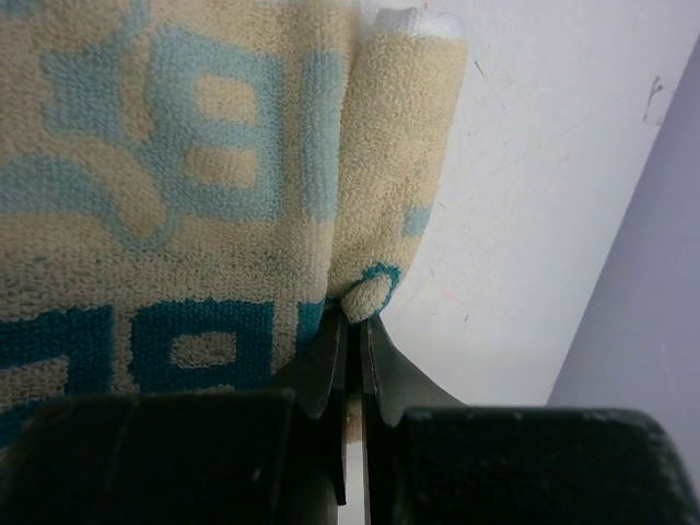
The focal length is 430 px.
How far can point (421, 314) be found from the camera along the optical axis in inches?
9.08

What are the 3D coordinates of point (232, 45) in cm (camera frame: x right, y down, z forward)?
(-2.9, -5.1, 9.8)

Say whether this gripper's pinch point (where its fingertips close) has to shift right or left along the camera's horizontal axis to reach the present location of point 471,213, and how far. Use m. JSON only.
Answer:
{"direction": "right", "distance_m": 0.064}

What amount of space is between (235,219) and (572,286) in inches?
16.73

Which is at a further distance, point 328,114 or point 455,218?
point 455,218

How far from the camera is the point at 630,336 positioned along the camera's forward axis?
0.52 metres

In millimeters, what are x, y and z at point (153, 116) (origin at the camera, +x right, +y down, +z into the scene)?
(-43, -32, 89)

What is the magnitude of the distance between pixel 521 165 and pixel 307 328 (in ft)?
0.65

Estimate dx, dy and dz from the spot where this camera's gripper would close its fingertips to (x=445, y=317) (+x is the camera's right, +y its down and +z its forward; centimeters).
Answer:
(5.2, 1.0, 10.3)

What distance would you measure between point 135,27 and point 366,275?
0.272ft

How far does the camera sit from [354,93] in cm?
11.1

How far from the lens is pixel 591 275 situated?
1.633 feet

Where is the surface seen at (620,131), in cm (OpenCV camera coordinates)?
(25.0, -13.1, 40.6)

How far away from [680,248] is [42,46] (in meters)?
0.62

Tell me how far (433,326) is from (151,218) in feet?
0.59

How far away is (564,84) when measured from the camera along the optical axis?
0.28 m

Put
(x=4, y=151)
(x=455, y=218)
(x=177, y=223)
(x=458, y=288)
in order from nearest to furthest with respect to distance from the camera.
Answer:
1. (x=4, y=151)
2. (x=177, y=223)
3. (x=455, y=218)
4. (x=458, y=288)

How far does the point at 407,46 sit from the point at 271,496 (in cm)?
10.2

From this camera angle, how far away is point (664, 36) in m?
0.42

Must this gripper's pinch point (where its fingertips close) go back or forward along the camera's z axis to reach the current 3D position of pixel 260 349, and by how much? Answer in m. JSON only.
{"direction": "back", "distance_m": 0.029}

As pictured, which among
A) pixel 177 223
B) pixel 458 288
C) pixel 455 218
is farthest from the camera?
pixel 458 288

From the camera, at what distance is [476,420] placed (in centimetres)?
3.3

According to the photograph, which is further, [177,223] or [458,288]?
[458,288]

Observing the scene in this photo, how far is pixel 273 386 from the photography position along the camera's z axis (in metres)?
0.08

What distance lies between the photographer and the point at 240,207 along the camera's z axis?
108 mm

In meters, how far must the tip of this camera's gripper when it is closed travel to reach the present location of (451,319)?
0.12
